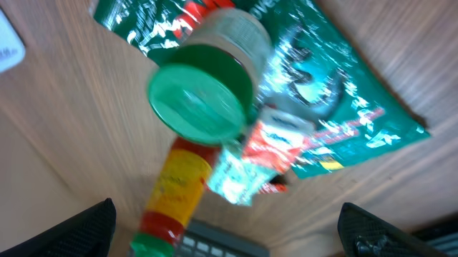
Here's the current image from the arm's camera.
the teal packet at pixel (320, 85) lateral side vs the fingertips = right
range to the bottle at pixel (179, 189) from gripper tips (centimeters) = 15.6
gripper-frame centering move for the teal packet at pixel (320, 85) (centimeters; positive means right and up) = 7.7, 2.3
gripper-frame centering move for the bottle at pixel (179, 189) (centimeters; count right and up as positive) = -5.0, -8.7
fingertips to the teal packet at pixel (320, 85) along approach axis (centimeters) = 11.9
